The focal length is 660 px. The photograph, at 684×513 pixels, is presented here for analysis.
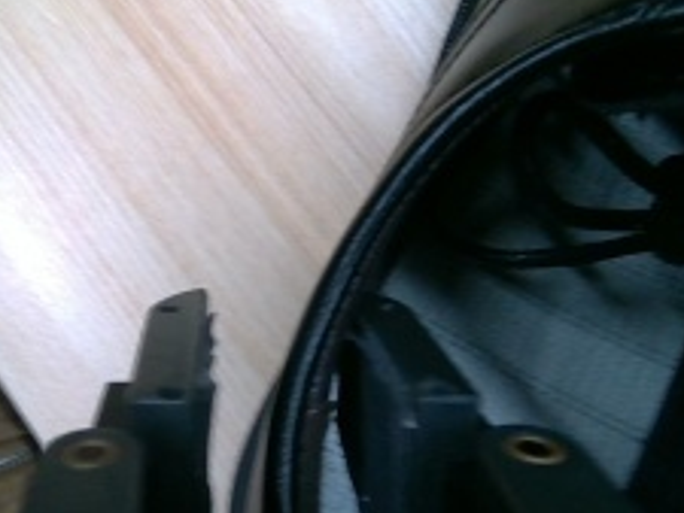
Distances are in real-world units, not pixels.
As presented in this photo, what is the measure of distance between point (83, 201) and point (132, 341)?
40 millimetres

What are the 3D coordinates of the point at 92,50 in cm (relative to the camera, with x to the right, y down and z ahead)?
(-6.8, -5.7, 17.5)

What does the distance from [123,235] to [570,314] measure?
0.111 metres

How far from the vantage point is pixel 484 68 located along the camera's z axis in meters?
0.081

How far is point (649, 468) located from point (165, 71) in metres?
0.153

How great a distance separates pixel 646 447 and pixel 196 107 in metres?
0.136

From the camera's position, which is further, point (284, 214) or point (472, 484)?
point (284, 214)

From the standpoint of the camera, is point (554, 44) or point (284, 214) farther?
point (284, 214)

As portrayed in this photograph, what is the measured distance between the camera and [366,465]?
0.277 feet

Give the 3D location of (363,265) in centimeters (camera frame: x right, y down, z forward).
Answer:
(0.2, 0.1, 8.2)

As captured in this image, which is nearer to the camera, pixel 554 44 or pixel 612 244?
pixel 554 44

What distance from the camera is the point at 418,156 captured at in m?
0.081

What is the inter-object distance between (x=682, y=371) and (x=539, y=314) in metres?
0.036

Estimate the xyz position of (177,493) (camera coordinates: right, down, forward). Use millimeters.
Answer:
(-19, 27, 72)

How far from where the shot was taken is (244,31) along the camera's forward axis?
0.176 metres

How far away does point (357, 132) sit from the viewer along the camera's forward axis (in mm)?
173

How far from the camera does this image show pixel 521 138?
0.555ft

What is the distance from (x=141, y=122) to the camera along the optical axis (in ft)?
0.563

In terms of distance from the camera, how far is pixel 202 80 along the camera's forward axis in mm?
174

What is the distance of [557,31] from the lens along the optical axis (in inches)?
3.01

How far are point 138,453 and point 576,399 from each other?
12.3cm
